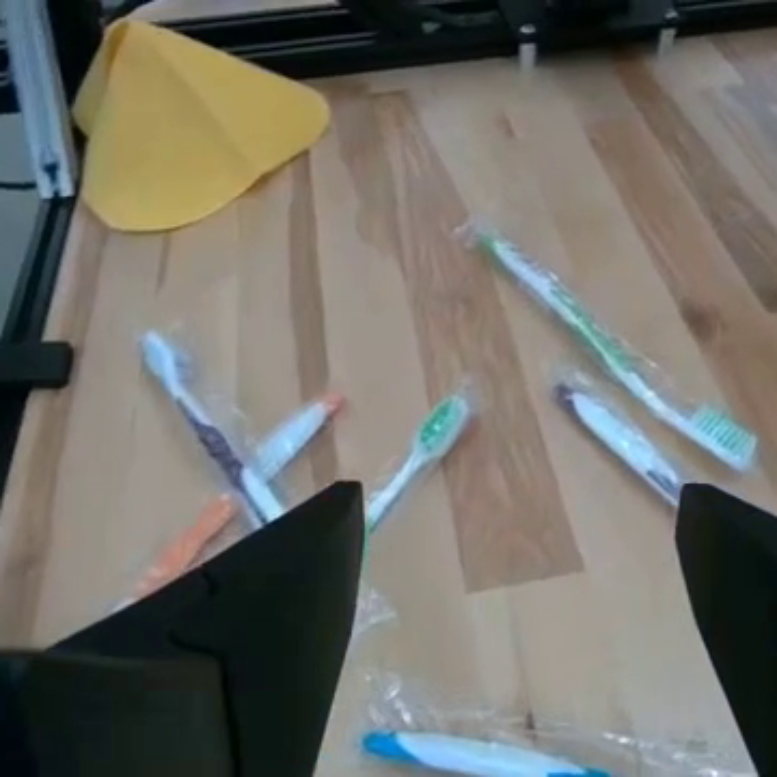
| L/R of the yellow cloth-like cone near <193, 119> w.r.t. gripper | left |
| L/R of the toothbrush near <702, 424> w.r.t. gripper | right |
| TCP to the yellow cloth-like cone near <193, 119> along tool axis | 336mm |
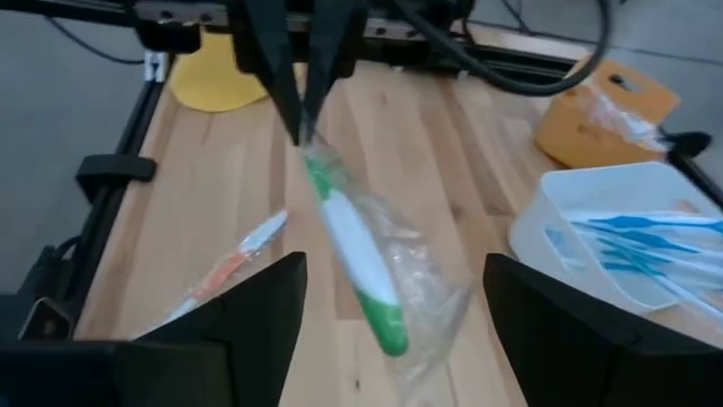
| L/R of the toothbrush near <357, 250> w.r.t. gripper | left |
